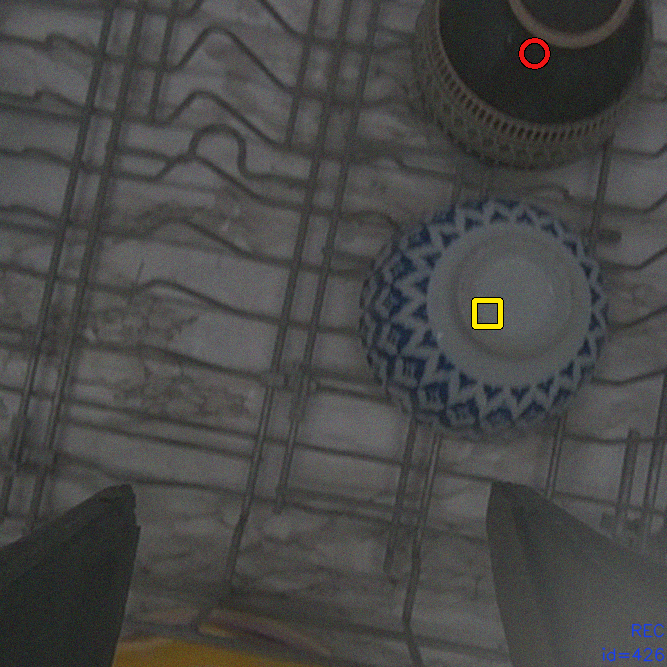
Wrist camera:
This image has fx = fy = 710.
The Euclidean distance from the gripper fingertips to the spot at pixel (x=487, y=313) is 0.159 m.
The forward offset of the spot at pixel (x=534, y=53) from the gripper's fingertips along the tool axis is 0.223 m.
